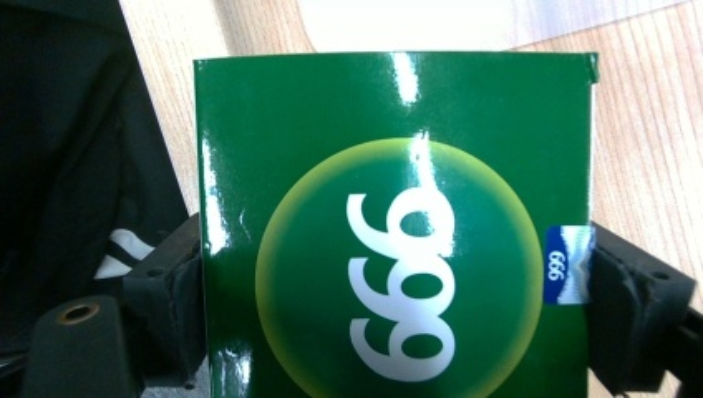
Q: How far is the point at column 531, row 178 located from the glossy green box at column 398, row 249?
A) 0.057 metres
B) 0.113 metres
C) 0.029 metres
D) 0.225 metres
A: C) 0.029 metres
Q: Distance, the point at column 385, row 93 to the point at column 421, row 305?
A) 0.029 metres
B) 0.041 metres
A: B) 0.041 metres
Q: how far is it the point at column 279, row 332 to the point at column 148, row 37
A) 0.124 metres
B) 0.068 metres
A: A) 0.124 metres
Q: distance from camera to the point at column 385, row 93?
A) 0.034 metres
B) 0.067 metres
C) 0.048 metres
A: B) 0.067 metres
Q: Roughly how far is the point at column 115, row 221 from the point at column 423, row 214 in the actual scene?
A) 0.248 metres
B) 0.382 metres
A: A) 0.248 metres
